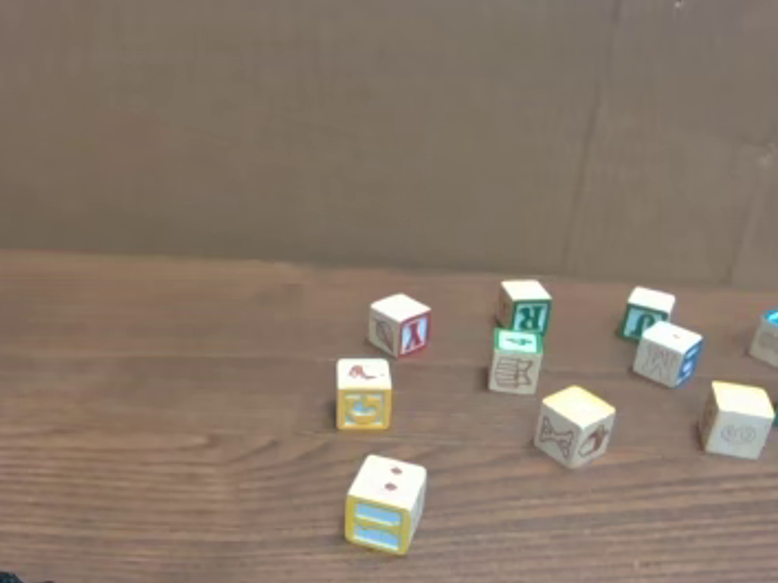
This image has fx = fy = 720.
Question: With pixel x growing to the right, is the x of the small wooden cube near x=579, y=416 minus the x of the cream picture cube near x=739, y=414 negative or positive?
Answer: negative

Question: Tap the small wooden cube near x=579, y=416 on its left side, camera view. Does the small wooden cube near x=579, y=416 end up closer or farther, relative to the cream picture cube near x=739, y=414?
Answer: closer

